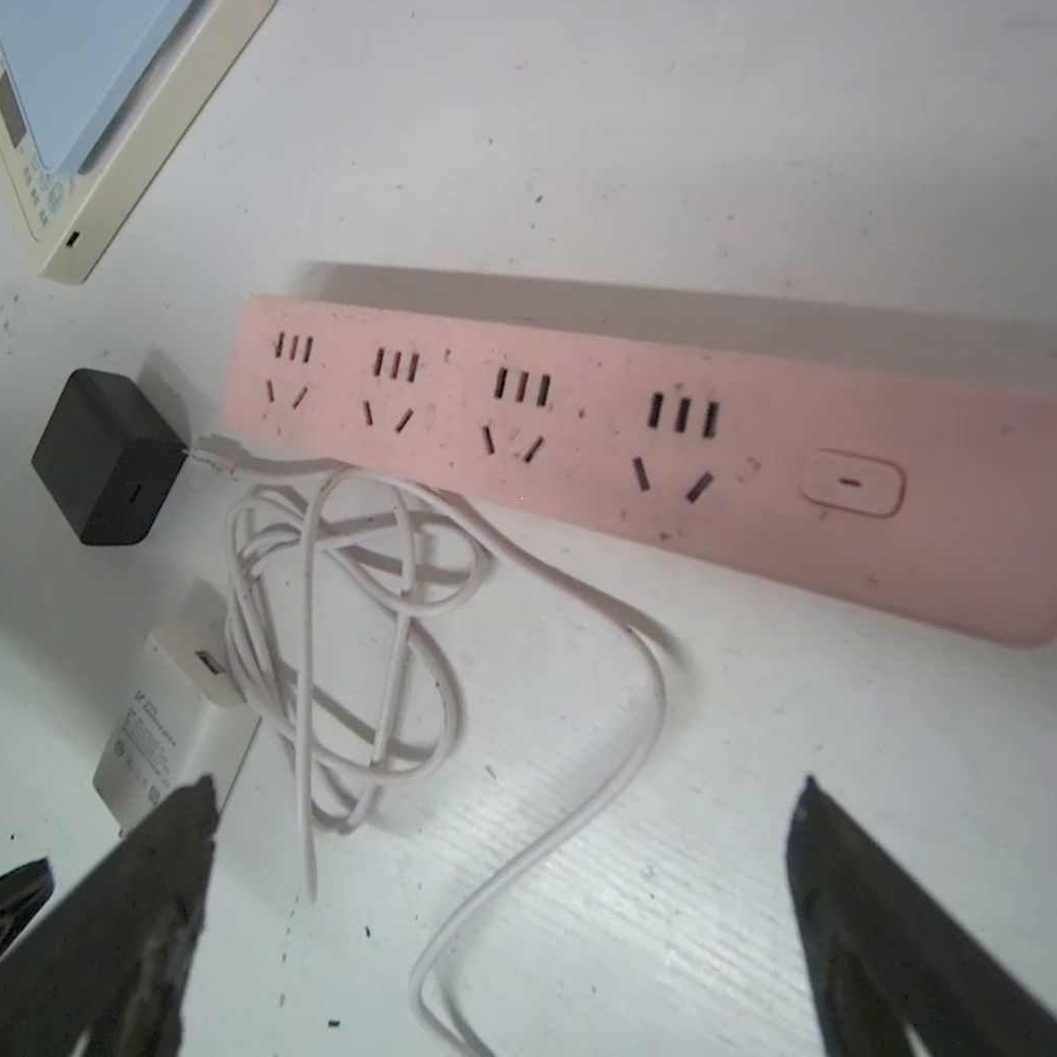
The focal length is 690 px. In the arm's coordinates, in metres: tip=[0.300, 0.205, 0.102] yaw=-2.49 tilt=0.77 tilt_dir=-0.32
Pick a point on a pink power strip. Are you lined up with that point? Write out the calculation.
Pink power strip: at (660, 452)
Spot straight below the gripper: (674, 700)
Error right in the picture ~ 0.006 m (measured in the arm's xy plane; from this camera angle, the point appears left of the landing spot)
Error up in the picture ~ 0.056 m
Picture right, in the arm's axes = (cos(yaw), sin(yaw)) = (cos(-2.49), sin(-2.49)) = (-0.795, -0.606)
Picture up, in the arm's axes = (-sin(yaw), cos(yaw)) = (0.606, -0.795)
Move = error right * picture right + error up * picture up = 0.006 * (-0.795, -0.606) + 0.056 * (0.606, -0.795) = (0.029, -0.048) m
Goal = tip + move = (0.300, 0.205) + (0.029, -0.048) = (0.329, 0.157) m
Distance to move = sqrt(0.029**2 + (-0.048)**2) = 0.056 m
Lined up (within 0.02 m)? 0.056 >= 0.02, so no
